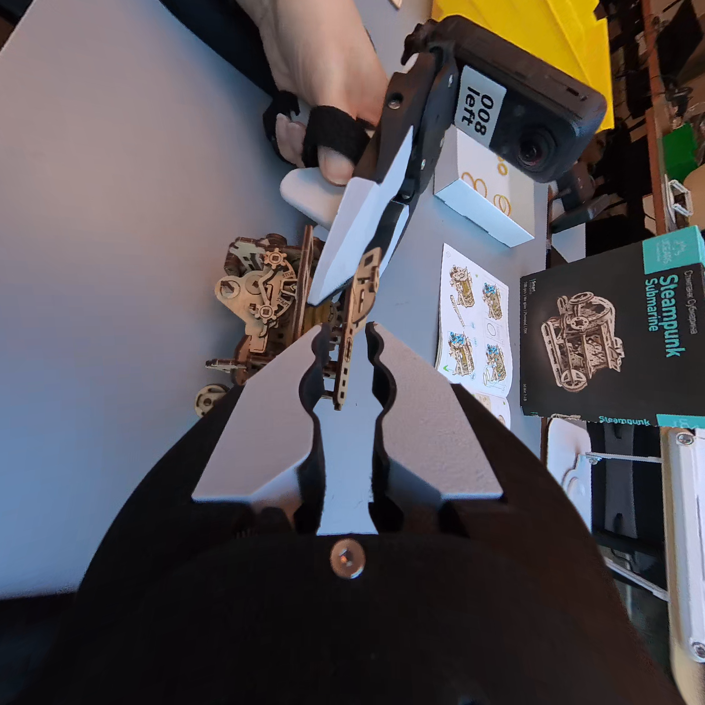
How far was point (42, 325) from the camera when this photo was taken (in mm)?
142

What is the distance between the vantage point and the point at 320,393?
11.1 cm

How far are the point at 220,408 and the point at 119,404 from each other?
4.32 inches

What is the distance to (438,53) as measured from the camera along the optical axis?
6.13 inches

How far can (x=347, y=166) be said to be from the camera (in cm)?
15.2

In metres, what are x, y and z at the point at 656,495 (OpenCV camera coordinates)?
(1.031, 0.484, 1.003)

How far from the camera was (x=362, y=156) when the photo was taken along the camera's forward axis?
14.2 cm

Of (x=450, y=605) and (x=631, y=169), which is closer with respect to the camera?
(x=450, y=605)

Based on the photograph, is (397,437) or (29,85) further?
(29,85)

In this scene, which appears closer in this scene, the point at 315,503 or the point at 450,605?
the point at 450,605

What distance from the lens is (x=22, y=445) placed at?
0.13 meters

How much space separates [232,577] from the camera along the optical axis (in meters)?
0.05

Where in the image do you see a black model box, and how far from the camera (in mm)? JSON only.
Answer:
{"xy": [610, 335], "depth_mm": 333}

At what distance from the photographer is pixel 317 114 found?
0.482 feet

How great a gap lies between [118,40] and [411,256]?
24.9cm

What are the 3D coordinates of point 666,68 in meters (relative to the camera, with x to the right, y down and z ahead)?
(1.685, -1.525, 1.588)

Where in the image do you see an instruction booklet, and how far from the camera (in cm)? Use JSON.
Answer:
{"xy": [473, 324], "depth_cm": 34.7}

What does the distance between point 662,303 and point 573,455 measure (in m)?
0.28

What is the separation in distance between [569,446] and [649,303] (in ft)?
0.85
